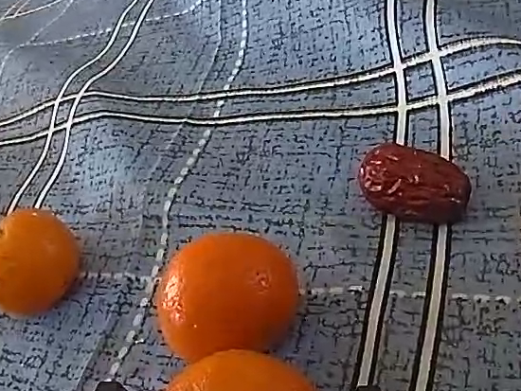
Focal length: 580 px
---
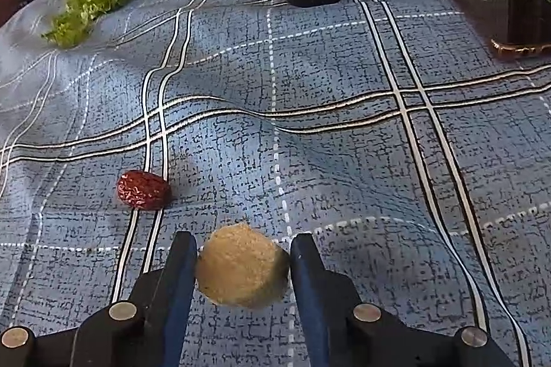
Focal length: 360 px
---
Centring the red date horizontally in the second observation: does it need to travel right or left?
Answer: right
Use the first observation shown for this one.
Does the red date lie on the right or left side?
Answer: right
